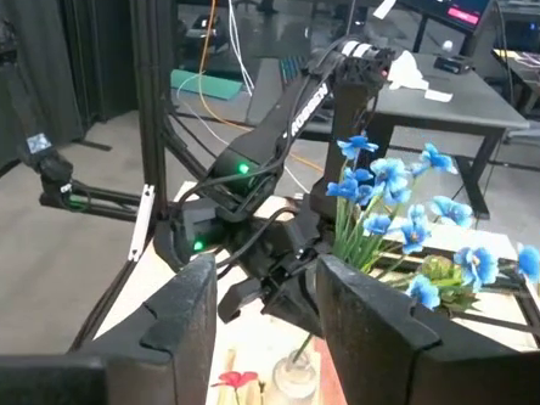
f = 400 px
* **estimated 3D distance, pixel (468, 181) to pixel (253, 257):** 2636 mm
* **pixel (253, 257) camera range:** 469 mm
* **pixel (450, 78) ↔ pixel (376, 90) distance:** 962 mm
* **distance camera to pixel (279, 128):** 494 mm
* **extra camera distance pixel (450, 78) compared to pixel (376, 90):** 805 mm
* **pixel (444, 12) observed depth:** 1129 mm
